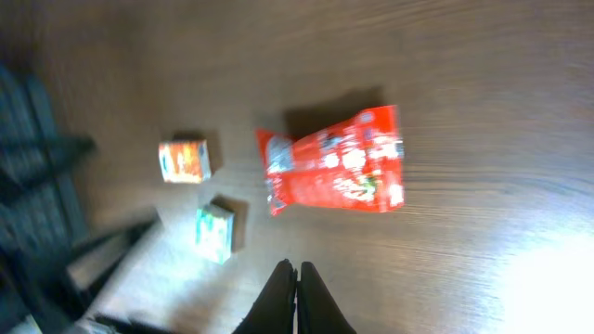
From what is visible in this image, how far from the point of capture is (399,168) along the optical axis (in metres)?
0.327

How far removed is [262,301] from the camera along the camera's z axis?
0.067 meters

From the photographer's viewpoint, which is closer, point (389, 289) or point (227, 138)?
point (389, 289)

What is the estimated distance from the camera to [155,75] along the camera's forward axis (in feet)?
1.448

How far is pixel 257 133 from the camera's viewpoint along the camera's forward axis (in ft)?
1.284

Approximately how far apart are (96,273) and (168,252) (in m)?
0.363

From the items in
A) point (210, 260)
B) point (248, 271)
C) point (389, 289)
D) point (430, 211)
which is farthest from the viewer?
point (210, 260)

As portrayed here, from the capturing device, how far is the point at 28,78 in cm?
54.1

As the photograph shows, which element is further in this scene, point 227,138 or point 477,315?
point 227,138

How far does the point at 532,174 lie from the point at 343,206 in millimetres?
178

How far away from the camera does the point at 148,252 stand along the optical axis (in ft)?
1.817

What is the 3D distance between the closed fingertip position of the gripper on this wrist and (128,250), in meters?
0.153

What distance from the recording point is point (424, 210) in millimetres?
327

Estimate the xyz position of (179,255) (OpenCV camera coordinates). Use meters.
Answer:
(-0.198, 0.154, 0.518)

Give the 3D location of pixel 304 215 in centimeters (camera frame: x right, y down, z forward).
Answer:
(1.4, 6.4, 39.3)

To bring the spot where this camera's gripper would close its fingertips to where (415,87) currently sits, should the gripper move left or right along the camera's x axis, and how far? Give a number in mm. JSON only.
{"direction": "right", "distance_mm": 122}

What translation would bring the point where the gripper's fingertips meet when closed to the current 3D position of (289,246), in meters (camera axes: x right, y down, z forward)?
(-0.007, 0.075, 0.321)

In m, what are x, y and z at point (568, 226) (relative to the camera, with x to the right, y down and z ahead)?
(0.254, 0.056, 0.276)

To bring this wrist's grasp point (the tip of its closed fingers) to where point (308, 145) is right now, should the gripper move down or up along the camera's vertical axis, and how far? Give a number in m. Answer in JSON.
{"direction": "up", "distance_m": 0.057}

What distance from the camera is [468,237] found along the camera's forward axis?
1.034 feet

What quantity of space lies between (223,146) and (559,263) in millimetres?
397

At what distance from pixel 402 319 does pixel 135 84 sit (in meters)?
0.501

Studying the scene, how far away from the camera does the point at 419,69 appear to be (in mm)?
295

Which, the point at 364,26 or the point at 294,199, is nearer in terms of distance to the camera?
the point at 364,26

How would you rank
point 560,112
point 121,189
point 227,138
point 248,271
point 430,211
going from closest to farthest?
point 560,112 → point 430,211 → point 227,138 → point 248,271 → point 121,189

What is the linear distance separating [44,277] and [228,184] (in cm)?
27.1

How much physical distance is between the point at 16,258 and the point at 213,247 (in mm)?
262
